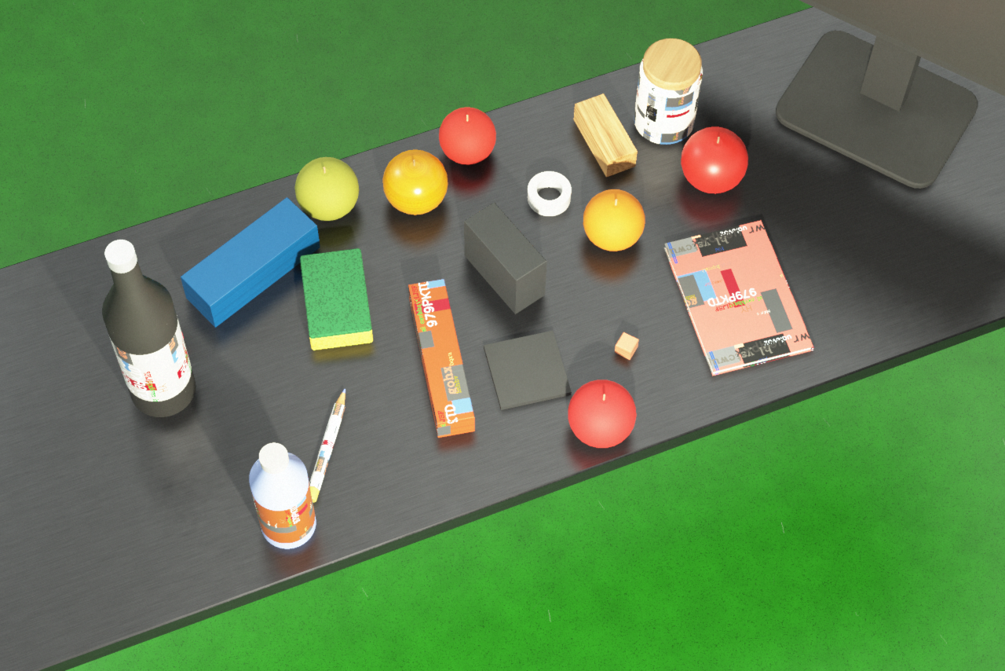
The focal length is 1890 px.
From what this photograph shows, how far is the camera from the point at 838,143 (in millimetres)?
2365

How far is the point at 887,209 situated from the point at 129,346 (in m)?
0.939

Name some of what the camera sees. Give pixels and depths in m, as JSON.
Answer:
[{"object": "sponge", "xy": [336, 298], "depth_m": 2.221}]

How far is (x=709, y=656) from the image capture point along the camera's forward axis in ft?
9.122

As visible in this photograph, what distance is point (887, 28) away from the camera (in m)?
2.265

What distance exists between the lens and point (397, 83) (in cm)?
328.0

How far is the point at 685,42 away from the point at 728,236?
0.239 meters

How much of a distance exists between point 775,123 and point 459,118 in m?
0.405

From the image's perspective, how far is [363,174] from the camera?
2.348 meters

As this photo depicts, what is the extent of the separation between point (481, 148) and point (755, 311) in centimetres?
38.8

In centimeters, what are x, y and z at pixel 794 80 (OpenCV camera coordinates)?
(37.3, -32.5, 241.2)

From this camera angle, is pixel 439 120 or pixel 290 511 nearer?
pixel 290 511

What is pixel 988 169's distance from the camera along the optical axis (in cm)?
236.0

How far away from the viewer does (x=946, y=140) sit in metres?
2.369

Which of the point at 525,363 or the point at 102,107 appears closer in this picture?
the point at 525,363

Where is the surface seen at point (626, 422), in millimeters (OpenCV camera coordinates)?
(140, 97, 2123)

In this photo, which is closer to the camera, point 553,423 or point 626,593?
point 553,423

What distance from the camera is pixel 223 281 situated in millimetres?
2211
